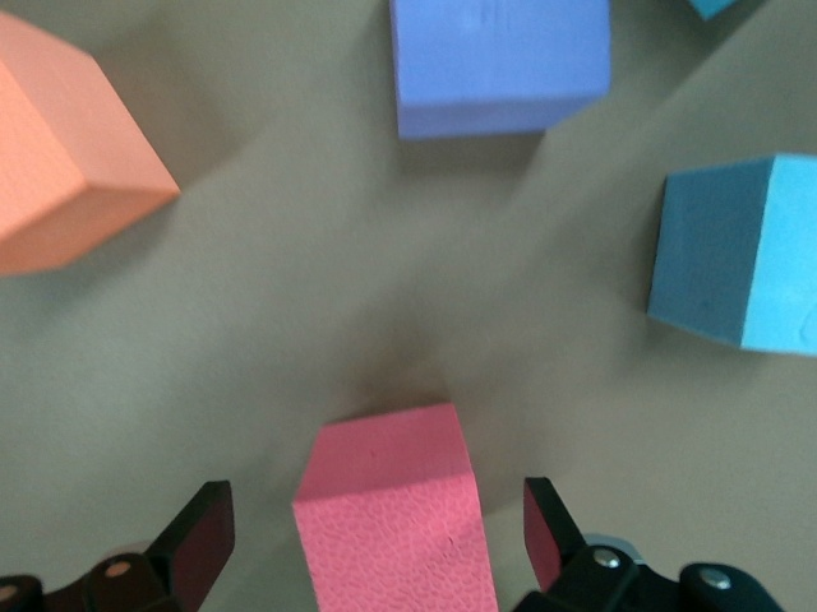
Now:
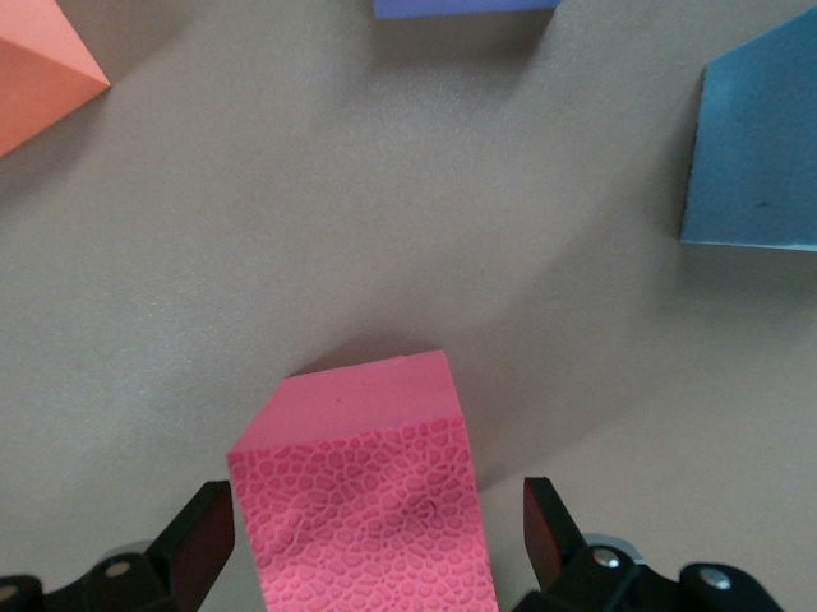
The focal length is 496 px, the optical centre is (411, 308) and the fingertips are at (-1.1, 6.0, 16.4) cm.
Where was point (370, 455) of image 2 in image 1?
[403, 504]
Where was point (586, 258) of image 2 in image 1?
[571, 328]
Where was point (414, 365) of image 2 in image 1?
[431, 420]
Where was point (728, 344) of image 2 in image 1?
[686, 396]
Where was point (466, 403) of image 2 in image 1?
[472, 445]
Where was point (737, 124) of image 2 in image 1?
[687, 233]
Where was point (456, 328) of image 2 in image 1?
[464, 385]
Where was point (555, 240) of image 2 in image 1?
[546, 314]
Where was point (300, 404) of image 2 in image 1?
[343, 455]
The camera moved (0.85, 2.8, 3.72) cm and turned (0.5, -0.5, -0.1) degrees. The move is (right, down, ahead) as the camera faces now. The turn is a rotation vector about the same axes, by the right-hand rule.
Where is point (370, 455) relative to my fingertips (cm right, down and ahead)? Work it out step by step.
Same point in image 1: (403, 504)
Lens distortion: small
Without the rotation = (403, 504) rotated by (-0.5, 0.5, 0.1) degrees = (407, 509)
Parallax in y = 509 - 455 = 54 px
Pixels from centre = 509 - 308 = 201 px
Depth = (focal length × move down - pixels from centre × move ahead) / parallax = (496 × 2.8 - 201 × 3.72) / 54 = (1388.8 - 747.72) / 54 = 641.08 / 54 = 11.9 cm
Right of the camera = (x - centre x) × depth / focal length = (370 - 411) × 11.9 / 496 = -1.0 cm
Down from the camera = (y - centre y) × depth / focal length = (455 - 308) × 11.9 / 496 = 3.5 cm
From the fingertips = (right, down, depth) - fingertips = (-1.0, 3.5, 11.9) - (-1.1, 6.0, 16.4) = (0.1, -2.5, -4.5) cm
Is that point where the fingertips would close? no
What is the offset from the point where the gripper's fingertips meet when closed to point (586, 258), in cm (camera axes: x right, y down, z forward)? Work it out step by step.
Same point in image 1: (571, 328)
Lens distortion: small
Without the rotation = (571, 328) rotated by (-0.5, 0.5, 0.1) degrees = (576, 333)
Parallax in y = 333 - 258 = 75 px
Pixels from centre = 333 - 308 = 25 px
Depth = (focal length × move down - pixels from centre × move ahead) / parallax = (496 × 2.8 - 25 × 3.72) / 75 = (1388.8 - 93) / 75 = 1295.8 / 75 = 17.3 cm
Right of the camera = (x - centre x) × depth / focal length = (586 - 411) × 17.3 / 496 = 6.1 cm
Down from the camera = (y - centre y) × depth / focal length = (258 - 308) × 17.3 / 496 = -1.7 cm
From the fingertips = (right, down, depth) - fingertips = (6.1, -1.7, 17.3) - (-1.1, 6.0, 16.4) = (7.2, -7.7, 0.9) cm
Is that point where the fingertips would close? no
